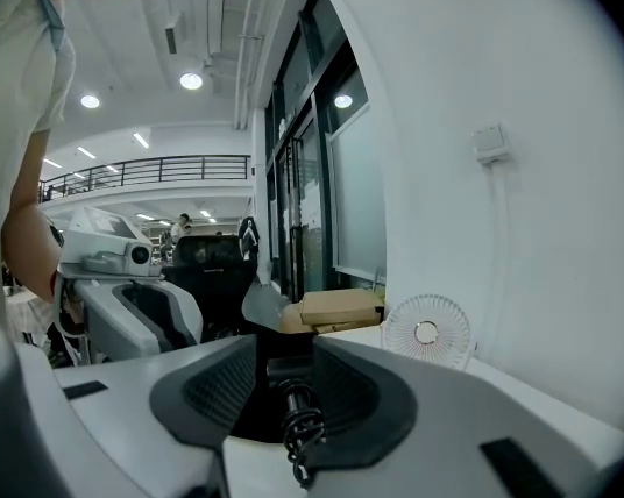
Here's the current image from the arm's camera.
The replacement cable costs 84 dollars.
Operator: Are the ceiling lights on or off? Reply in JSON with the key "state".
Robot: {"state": "on"}
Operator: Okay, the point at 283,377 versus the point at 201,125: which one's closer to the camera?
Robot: the point at 283,377
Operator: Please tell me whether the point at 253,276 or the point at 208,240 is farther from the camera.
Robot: the point at 253,276
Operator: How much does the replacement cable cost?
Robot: The replacement cable costs 84 dollars.
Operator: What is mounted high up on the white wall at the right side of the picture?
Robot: It is a small white box with a pale strip running down the wall below it.
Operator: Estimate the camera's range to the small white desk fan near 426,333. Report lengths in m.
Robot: 0.26 metres
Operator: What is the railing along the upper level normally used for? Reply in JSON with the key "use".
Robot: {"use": "keeping people from falling off the edge"}
